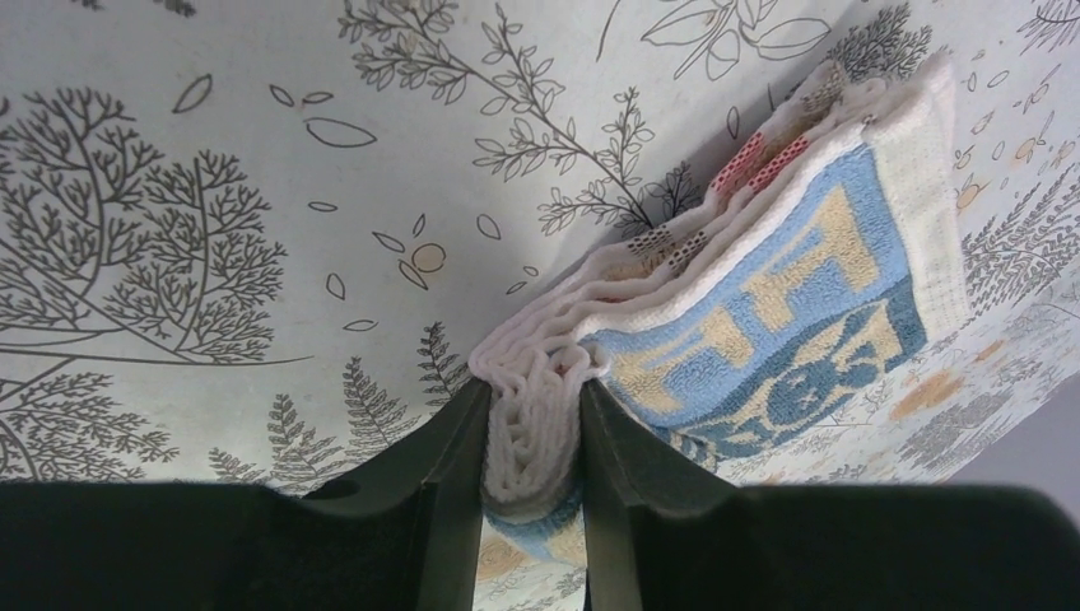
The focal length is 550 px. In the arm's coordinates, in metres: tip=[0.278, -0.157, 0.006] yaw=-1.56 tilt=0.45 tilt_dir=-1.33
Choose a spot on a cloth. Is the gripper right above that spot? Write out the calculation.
Cloth: pixel (790, 292)
Going straight down, the gripper lands at: (524, 368)
Gap right in the picture ≈ 0.070 m
Gap up in the picture ≈ 0.018 m
Picture right, in the arm's axes = (cos(yaw), sin(yaw)) = (cos(-1.56), sin(-1.56)) = (0.011, -1.000)
Picture up, in the arm's axes = (-sin(yaw), cos(yaw)) = (1.000, 0.011)
Move = gap right * picture right + gap up * picture up = 0.070 * (0.011, -1.000) + 0.018 * (1.000, 0.011) = (0.019, -0.070) m
Goal = tip + move = (0.278, -0.157) + (0.019, -0.070) = (0.297, -0.227) m
Distance to move = sqrt(0.019^2 + (-0.070)^2) = 0.073 m
Lined up (within 0.02 m)? 0.073 >= 0.02, so no
